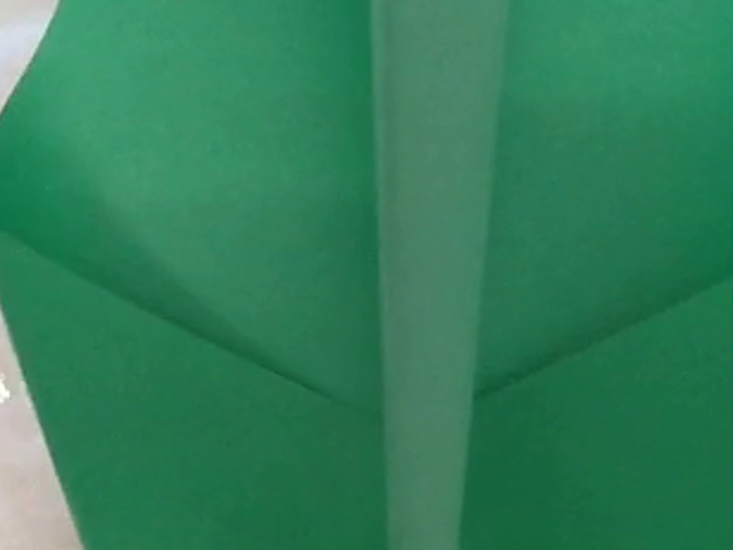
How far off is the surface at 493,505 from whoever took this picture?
roughly 0.091 m
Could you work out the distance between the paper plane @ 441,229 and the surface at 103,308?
roughly 0.034 m
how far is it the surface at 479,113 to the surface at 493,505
roughly 0.039 m
